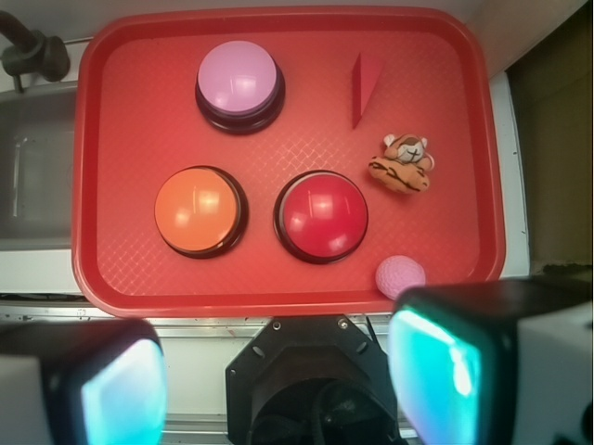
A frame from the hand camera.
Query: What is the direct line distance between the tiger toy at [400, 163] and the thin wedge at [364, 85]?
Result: 3.1 in
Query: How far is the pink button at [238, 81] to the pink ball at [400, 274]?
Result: 9.0 in
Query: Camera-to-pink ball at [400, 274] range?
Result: 10.7 in
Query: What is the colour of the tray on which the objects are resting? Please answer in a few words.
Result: Red.
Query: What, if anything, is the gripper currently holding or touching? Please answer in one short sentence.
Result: The gripper is not holding or touching anything.
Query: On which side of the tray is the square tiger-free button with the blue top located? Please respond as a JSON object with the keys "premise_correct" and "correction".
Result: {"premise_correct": false, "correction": "There is no square button with a blue top; all of the buttons in view are round, and none has a blue top."}
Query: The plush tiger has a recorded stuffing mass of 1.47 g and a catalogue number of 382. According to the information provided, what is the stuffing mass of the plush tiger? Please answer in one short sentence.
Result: The stuffing mass of the plush tiger is 1.47 g.
